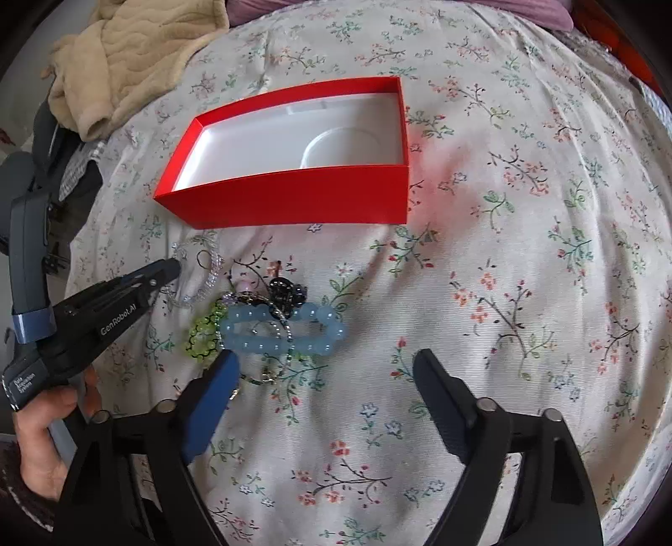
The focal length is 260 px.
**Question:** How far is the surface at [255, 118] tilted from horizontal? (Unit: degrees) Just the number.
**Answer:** 30

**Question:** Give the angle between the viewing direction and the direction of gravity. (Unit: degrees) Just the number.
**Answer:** 23

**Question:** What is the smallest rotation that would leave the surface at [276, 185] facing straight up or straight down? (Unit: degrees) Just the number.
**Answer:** 89

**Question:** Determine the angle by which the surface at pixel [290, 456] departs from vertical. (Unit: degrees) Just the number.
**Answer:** 90

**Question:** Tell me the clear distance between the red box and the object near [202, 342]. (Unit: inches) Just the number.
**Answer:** 2.3

